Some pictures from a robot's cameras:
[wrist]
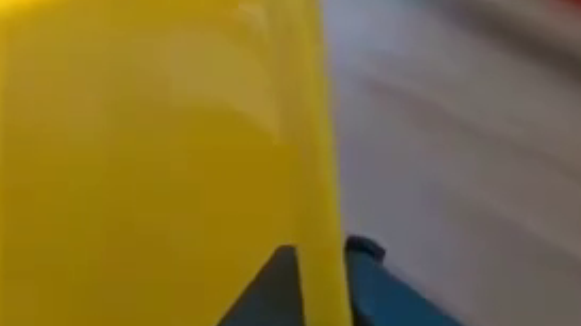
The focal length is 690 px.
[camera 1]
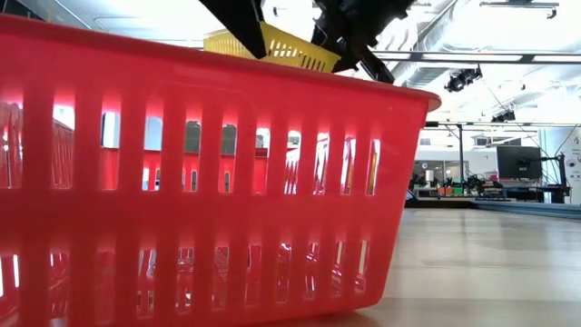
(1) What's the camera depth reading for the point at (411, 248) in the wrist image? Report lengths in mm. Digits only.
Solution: 291
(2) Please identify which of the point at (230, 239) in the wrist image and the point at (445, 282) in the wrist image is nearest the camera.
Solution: point at (230, 239) in the wrist image
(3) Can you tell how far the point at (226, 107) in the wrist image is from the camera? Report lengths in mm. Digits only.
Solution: 175
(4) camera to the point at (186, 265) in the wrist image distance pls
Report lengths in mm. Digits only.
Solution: 169
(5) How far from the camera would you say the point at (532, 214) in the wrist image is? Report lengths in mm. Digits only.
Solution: 281
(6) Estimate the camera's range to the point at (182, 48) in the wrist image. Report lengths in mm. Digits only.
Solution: 182
